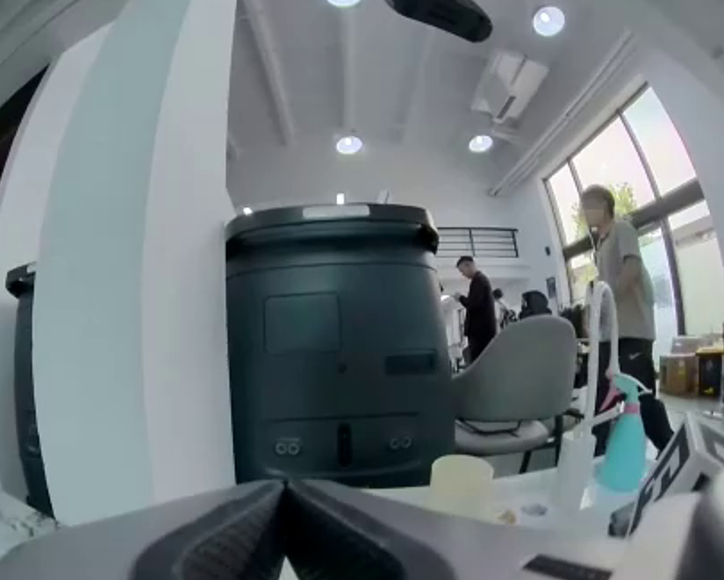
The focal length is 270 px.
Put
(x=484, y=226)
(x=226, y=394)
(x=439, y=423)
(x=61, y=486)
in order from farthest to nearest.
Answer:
(x=484, y=226) > (x=439, y=423) > (x=226, y=394) > (x=61, y=486)

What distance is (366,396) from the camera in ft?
1.68

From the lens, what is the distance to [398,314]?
0.57 metres

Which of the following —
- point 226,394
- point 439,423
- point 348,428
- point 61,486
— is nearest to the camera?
point 61,486

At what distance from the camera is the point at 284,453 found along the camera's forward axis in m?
0.45

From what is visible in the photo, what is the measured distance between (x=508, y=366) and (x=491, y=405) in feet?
0.37

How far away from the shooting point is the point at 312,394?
1.614 feet

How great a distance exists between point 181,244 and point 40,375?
26.6 cm

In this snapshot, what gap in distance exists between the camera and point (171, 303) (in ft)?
0.87

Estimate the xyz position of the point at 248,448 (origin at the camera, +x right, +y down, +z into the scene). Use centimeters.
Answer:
(-21.8, 31.9, 44.8)

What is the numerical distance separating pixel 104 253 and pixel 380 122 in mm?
6951

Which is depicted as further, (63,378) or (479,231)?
(479,231)

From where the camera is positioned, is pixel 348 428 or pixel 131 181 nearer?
pixel 131 181

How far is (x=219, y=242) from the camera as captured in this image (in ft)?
1.46

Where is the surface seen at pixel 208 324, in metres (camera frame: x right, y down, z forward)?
(-0.230, 0.047, 0.365)

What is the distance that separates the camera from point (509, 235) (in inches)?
274.49

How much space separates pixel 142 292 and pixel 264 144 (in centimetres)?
722.3

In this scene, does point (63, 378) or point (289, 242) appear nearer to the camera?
point (63, 378)

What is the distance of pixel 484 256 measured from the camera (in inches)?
266.11

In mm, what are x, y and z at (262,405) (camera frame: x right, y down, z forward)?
(-190, 227, 473)

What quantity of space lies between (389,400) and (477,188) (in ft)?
24.89

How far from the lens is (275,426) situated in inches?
18.30

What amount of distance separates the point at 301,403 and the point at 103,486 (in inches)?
14.50
